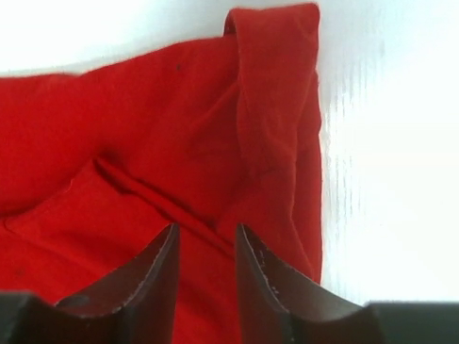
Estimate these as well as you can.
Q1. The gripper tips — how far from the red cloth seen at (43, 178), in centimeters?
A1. Roughly 11.7 centimetres.

